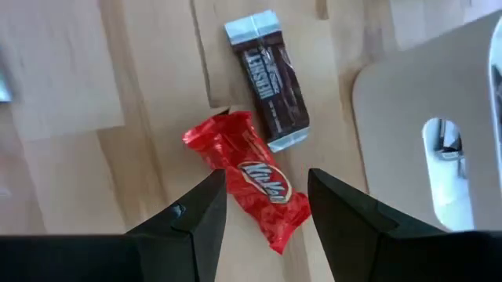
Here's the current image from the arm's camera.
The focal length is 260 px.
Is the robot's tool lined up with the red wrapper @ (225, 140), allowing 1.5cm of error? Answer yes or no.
no
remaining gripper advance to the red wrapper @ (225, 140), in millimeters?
18mm
